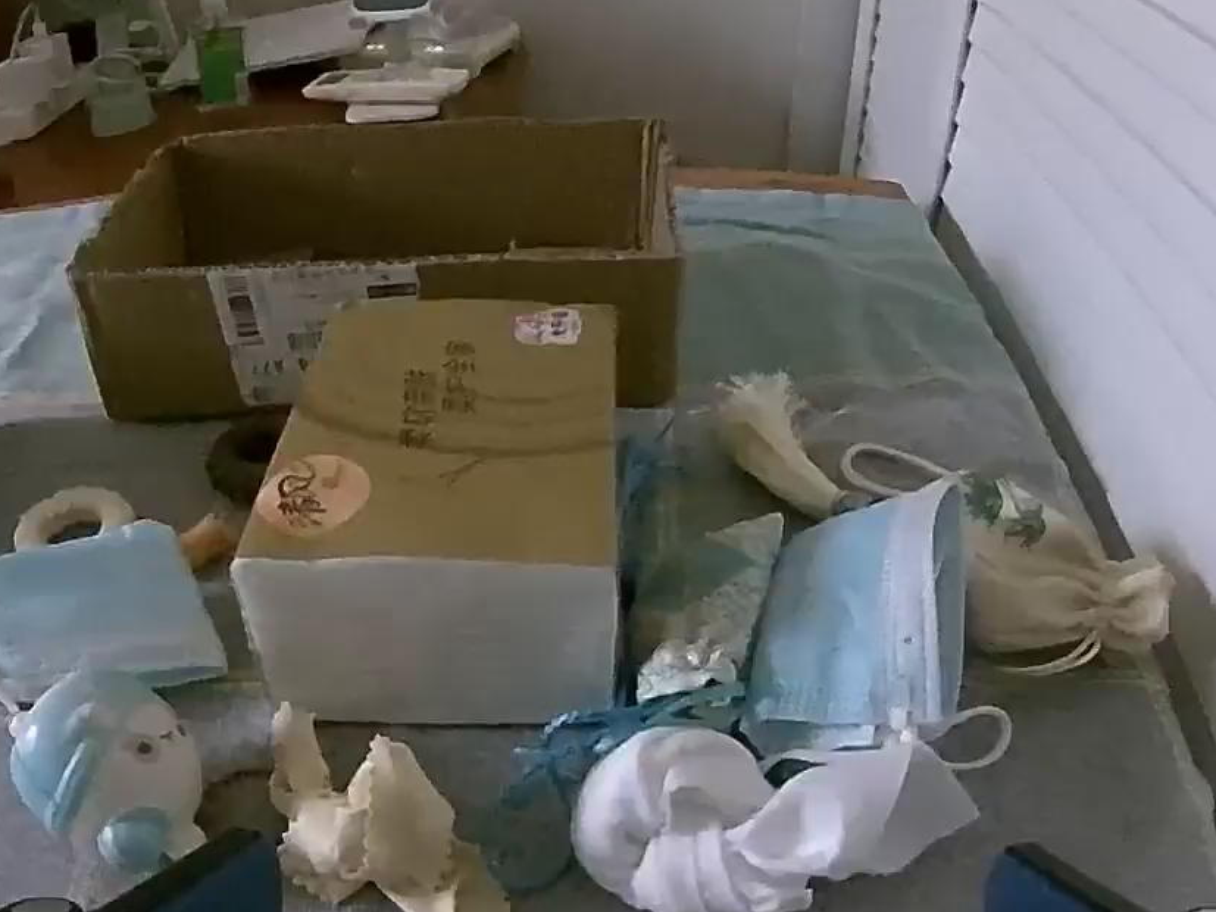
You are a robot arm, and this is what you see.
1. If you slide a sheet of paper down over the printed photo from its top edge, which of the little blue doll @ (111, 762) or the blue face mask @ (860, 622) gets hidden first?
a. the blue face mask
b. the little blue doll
a
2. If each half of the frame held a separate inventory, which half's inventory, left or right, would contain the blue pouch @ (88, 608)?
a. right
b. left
b
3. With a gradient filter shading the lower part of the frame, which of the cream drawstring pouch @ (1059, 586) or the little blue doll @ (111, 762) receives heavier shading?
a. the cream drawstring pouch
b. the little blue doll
b
